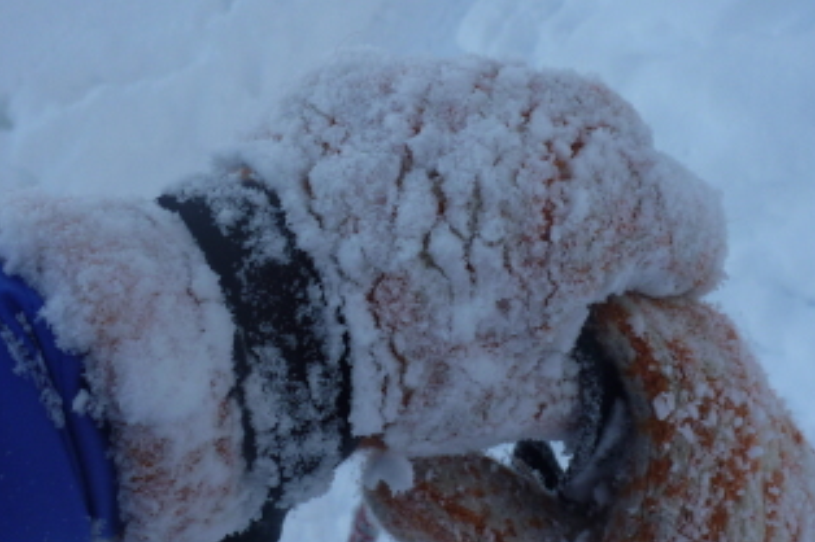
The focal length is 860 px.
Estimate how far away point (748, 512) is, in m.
0.342
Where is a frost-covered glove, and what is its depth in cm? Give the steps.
Position in the image: (354, 281)
Edge pixels: (89, 379), (681, 167)
Size in the image = √((681 - 89)² + (379 - 167)²) = 629 px
Actual size ≈ 23.3 cm
Depth = focal length × actual size / size in the image = 860 × 23.3 / 629 = 31.9 cm
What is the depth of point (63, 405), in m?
0.287
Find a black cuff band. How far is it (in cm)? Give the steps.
Position in the image: (273, 330)
Edge pixels: (227, 177), (315, 473)
Size in the image = √((315 - 227)² + (473 - 177)²) = 309 px
Actual size ≈ 11.3 cm
Depth = focal length × actual size / size in the image = 860 × 11.3 / 309 = 31.4 cm
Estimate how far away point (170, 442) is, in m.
0.293
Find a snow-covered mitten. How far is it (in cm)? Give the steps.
Position in the image: (188, 353)
Edge pixels: (105, 198), (276, 535)
Size in the image = √((276 - 105)² + (535 - 198)²) = 378 px
Actual size ≈ 13.4 cm
Depth = focal length × actual size / size in the image = 860 × 13.4 / 378 = 30.5 cm
